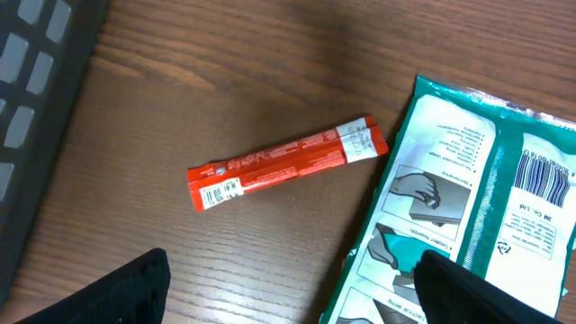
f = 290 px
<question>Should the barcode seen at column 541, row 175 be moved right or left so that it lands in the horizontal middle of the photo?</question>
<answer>left</answer>
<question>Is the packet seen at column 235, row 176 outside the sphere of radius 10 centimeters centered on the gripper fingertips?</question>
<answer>yes</answer>
